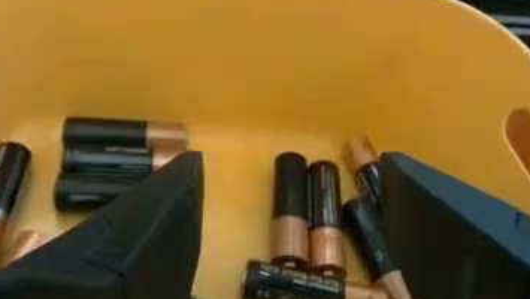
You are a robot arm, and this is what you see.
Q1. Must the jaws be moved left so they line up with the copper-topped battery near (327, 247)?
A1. no

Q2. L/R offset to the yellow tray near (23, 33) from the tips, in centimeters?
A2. 9.0 centimeters to the left

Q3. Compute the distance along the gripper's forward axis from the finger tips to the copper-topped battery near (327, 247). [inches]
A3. roughly 1.9 inches

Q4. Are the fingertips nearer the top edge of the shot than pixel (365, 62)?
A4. no

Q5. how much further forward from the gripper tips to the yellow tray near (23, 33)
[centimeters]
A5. roughly 6.9 centimeters

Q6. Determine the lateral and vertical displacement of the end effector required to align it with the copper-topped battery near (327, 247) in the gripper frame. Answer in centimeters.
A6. 1.7 centimeters to the right, 5.7 centimeters down

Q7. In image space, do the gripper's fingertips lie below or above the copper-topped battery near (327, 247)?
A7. above

